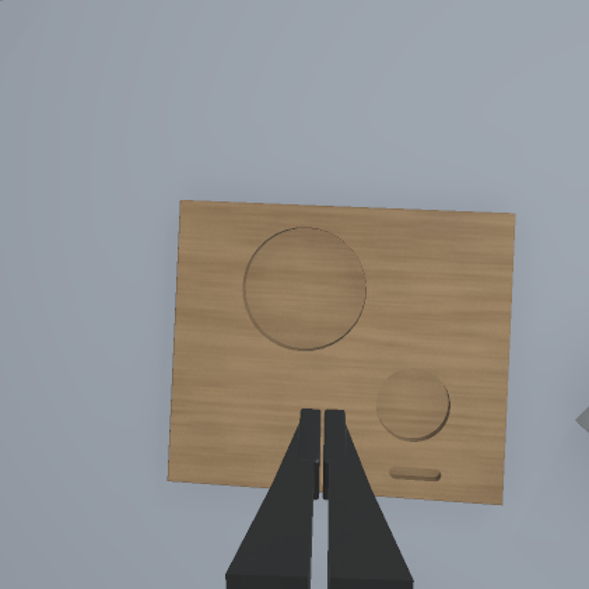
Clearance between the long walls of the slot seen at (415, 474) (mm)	5 mm
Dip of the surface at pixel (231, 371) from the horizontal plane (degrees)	0°
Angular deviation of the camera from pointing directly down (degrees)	7°
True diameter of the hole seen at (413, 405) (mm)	30 mm
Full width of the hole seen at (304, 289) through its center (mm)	51 mm
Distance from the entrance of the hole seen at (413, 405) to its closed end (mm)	4 mm
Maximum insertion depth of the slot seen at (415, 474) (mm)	4 mm
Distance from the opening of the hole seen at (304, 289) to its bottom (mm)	7 mm
